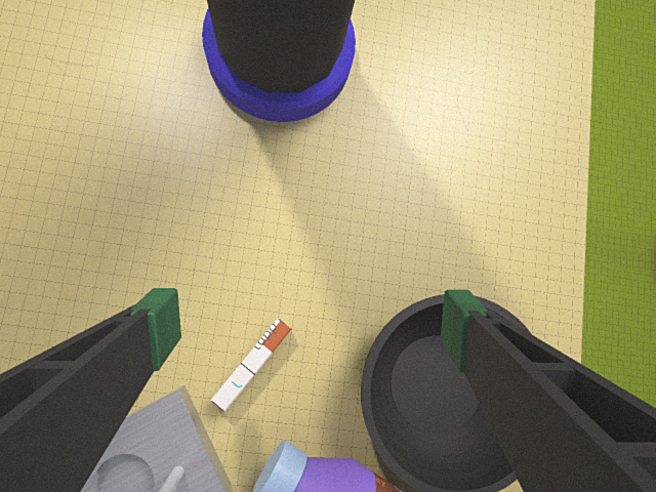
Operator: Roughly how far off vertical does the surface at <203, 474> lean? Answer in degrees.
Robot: 90 degrees.
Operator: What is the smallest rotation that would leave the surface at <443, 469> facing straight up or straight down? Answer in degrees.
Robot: 61 degrees.
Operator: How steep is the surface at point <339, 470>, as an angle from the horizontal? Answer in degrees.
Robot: 67 degrees.
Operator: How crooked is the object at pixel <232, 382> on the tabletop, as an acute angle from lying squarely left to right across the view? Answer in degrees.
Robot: 51 degrees.
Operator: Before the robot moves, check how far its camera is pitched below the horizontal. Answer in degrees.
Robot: 79 degrees.
